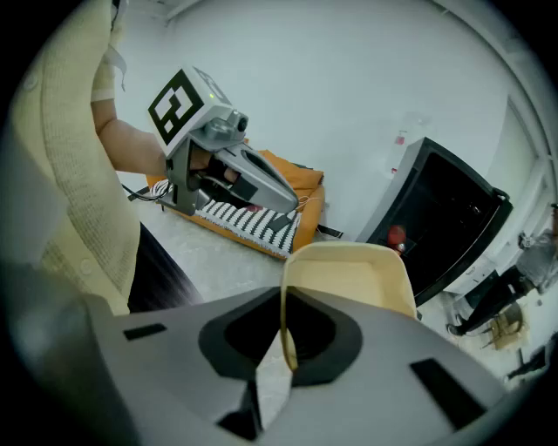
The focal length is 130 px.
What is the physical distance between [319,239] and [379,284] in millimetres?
1238

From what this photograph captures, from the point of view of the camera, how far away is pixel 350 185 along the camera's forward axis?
1.04 meters

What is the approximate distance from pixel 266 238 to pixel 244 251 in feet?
1.28

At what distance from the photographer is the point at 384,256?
146 millimetres

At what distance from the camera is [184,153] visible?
93mm

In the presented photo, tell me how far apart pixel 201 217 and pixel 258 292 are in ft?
3.25

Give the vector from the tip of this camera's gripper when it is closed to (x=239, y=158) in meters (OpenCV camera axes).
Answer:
(-0.037, -0.120, 0.021)

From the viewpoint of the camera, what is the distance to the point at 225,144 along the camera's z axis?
119 millimetres

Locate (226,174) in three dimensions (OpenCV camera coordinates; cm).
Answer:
(-5.6, -4.8, 12.4)

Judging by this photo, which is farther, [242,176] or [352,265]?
[352,265]

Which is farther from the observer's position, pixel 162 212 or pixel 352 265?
pixel 162 212

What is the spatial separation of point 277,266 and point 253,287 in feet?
0.83

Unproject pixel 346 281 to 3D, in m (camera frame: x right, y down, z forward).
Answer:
(0.081, 0.074, 0.144)

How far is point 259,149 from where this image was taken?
1135 millimetres

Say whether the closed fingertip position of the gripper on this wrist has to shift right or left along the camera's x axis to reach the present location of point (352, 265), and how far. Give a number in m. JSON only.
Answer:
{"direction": "right", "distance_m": 0.097}

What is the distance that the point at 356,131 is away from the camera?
0.78 m

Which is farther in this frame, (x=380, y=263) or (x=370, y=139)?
(x=370, y=139)

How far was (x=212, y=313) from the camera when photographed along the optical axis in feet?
0.19

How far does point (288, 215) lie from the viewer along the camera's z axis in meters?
0.93

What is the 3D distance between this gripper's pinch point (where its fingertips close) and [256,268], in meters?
0.93

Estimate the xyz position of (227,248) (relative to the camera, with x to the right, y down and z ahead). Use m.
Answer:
(-0.455, 0.227, 1.055)

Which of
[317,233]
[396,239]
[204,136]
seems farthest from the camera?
[317,233]

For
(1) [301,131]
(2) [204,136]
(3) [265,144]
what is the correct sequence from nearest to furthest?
(2) [204,136] < (1) [301,131] < (3) [265,144]

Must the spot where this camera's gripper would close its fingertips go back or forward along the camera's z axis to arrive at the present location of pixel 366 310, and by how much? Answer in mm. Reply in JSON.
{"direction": "back", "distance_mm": 49}

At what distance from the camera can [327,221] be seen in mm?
1332

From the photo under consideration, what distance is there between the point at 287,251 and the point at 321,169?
29.81 inches

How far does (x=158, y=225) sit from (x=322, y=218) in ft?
5.68
